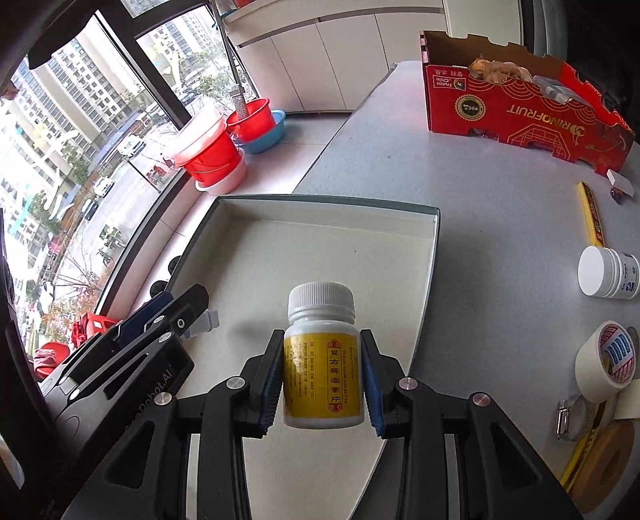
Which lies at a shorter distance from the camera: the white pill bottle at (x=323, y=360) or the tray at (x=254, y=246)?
white pill bottle
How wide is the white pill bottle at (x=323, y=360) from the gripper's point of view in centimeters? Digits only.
3.1
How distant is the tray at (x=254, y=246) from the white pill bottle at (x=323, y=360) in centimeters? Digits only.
15.6
